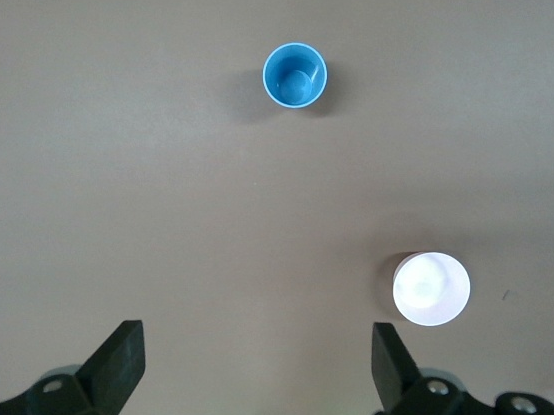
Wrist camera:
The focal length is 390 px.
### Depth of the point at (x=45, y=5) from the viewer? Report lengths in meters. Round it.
About 0.60 m

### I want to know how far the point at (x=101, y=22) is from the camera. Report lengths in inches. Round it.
About 24 in

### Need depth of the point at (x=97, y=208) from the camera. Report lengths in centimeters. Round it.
About 65 cm

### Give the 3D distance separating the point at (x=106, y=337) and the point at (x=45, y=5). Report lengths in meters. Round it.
About 0.56 m

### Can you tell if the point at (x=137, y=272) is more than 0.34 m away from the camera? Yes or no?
Yes

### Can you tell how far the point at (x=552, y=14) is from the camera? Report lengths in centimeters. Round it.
About 57 cm

